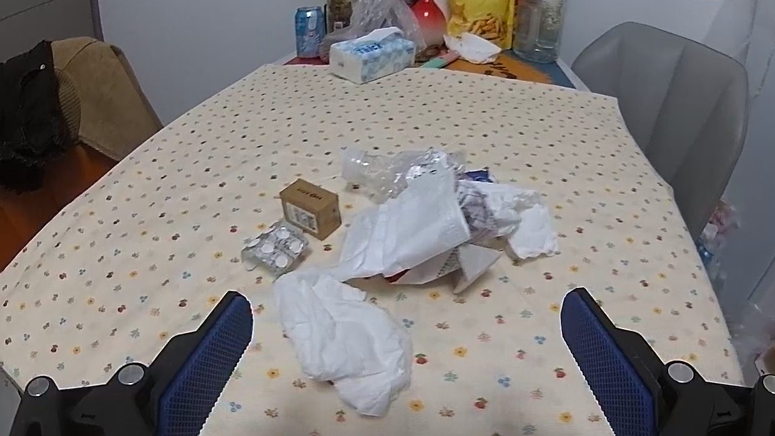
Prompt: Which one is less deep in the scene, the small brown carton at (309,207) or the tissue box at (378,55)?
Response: The small brown carton

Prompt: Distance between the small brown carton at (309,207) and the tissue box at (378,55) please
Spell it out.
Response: Forty-two centimetres

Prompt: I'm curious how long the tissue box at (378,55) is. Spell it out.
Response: Sixteen centimetres

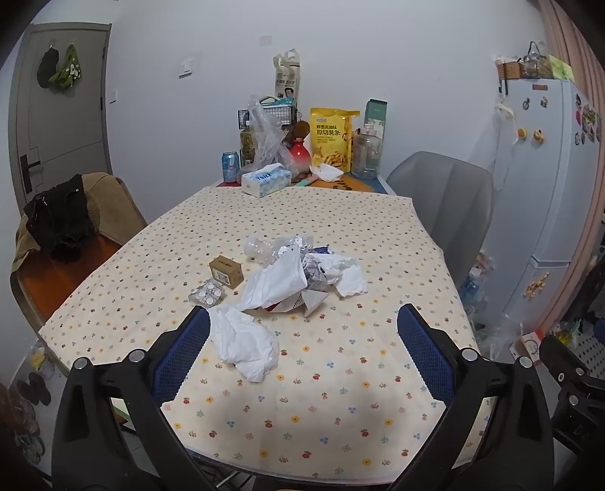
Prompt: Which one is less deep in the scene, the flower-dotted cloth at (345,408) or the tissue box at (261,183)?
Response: The flower-dotted cloth

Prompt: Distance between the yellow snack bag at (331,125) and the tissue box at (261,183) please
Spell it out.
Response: Forty-four centimetres

